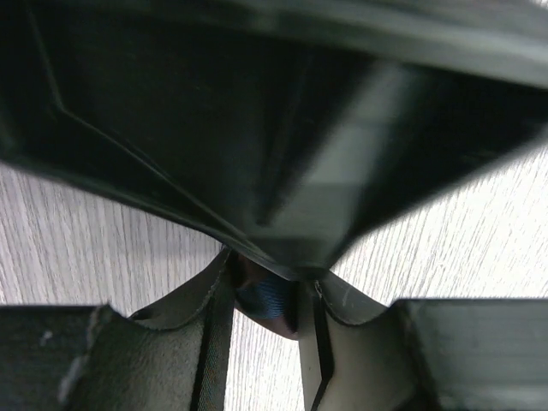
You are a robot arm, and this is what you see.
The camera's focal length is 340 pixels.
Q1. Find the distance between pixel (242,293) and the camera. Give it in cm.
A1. It's 12.3 centimeters away.

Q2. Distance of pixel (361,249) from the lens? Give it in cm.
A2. Around 16.7 centimeters.

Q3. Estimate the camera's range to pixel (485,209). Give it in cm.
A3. The depth is 16.7 centimeters.

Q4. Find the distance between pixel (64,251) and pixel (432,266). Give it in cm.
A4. About 17.9 centimeters apart.

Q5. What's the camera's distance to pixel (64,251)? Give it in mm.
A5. 144 millimeters, roughly.

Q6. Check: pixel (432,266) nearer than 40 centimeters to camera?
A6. Yes.

